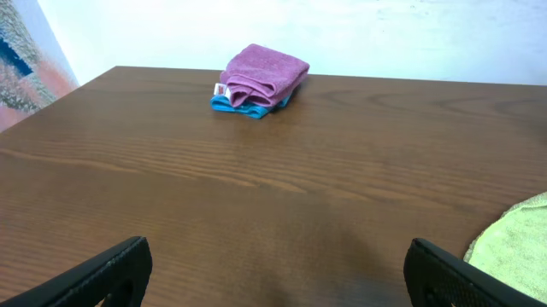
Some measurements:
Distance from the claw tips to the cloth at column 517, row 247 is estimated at 28.8 centimetres.
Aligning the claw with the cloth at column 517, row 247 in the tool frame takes 22.9 centimetres right and 12.2 centimetres down.
